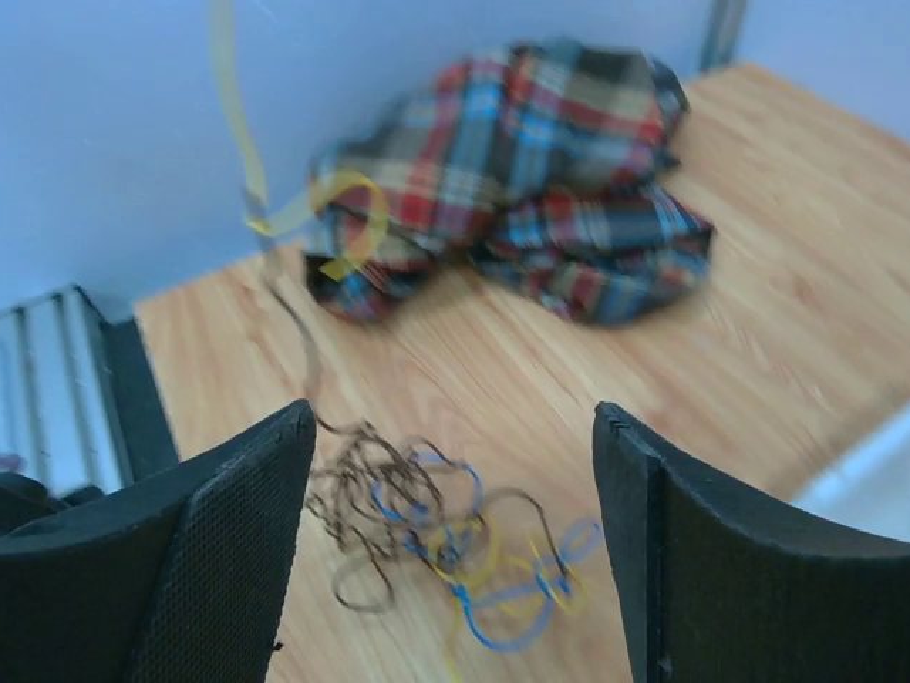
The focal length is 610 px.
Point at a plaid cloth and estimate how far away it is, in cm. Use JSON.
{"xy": [512, 157], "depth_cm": 43.7}
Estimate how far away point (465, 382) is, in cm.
44.1
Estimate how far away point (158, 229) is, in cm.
52.9
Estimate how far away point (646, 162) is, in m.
0.441
